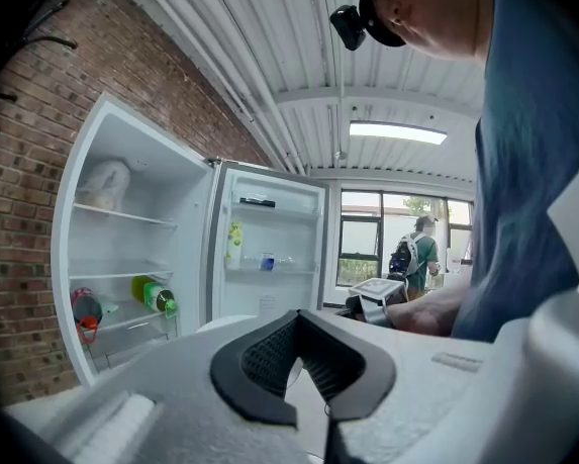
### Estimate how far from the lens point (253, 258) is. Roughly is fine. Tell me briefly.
Point (253, 258) sits 51 cm from the camera.

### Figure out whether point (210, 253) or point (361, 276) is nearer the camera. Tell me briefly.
Of point (361, 276) and point (210, 253), nearest the camera position is point (210, 253).

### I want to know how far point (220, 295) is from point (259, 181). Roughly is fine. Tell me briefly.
The distance from point (220, 295) to point (259, 181) is 46 cm.

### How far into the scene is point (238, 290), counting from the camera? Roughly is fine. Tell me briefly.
Measured from the camera, point (238, 290) is 53 cm away.

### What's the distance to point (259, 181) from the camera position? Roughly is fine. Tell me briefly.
Measured from the camera, point (259, 181) is 58 cm away.

